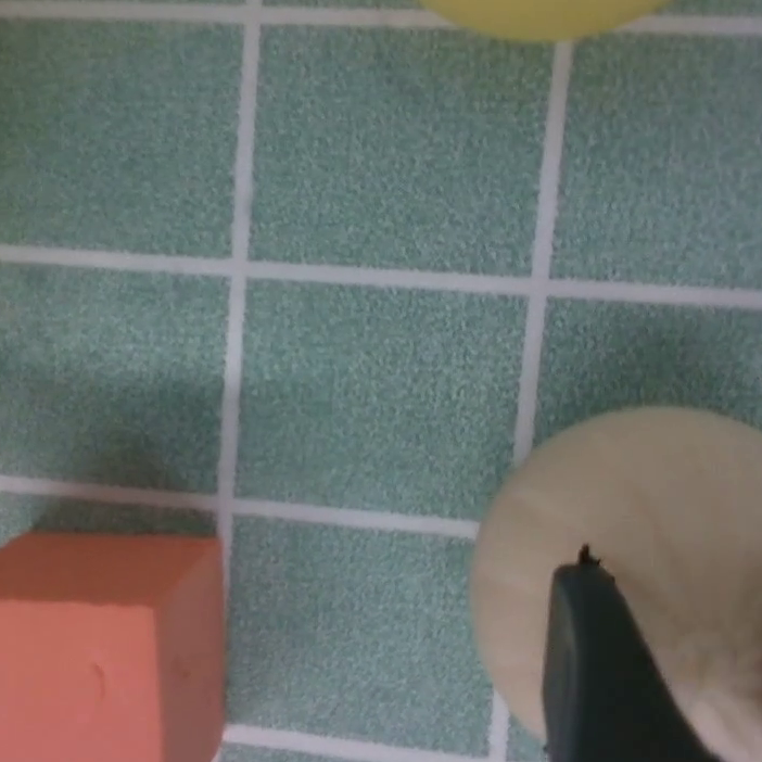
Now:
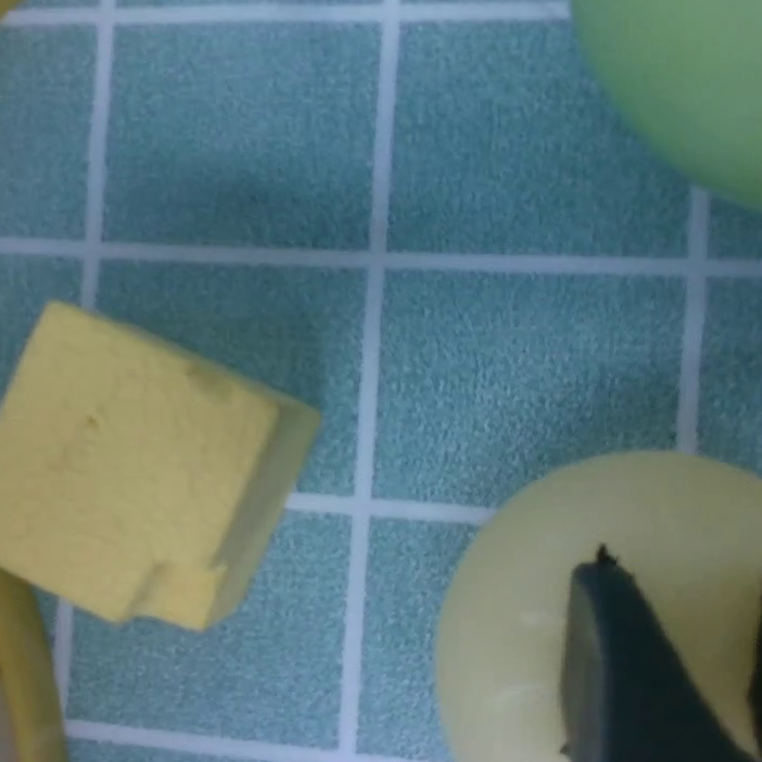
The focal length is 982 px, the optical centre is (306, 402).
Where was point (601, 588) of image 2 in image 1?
on the gripper
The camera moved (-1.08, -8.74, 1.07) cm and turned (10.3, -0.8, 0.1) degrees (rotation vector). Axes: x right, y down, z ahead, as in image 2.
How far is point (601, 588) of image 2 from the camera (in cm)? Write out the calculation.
In image 1: it moves with the camera, so can't triangulate
Estimated depth ≈ 10.6 cm
